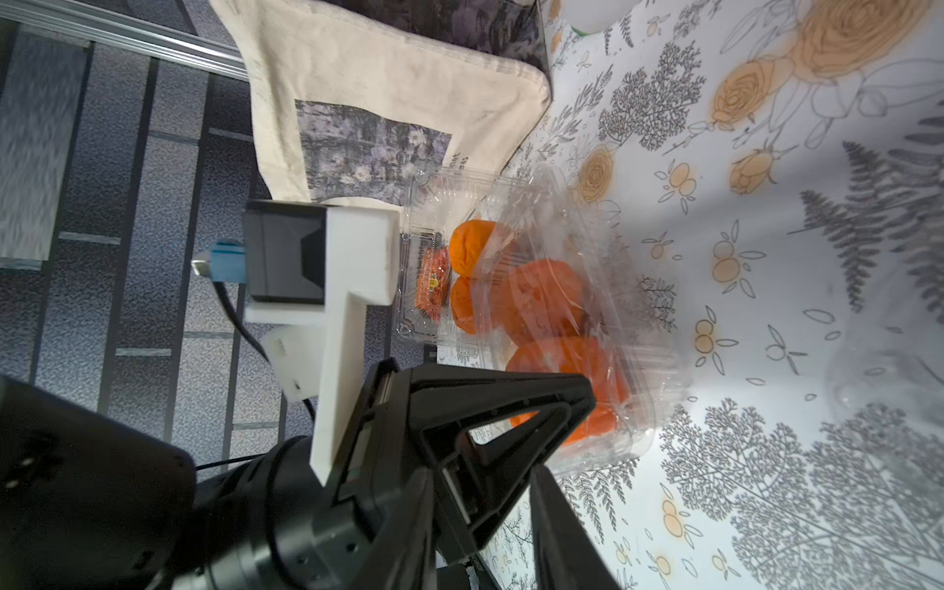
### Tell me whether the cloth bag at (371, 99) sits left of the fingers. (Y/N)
Y

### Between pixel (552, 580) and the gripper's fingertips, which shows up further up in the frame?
The gripper's fingertips are further up in the frame.

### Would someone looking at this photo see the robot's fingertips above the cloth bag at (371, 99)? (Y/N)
N.

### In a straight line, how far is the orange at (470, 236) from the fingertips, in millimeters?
I estimate 259 mm.

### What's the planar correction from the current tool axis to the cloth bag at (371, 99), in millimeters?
You'd move 112 mm to the left and 106 mm up.

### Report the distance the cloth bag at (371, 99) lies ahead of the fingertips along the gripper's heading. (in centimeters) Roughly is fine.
Approx. 33 cm.

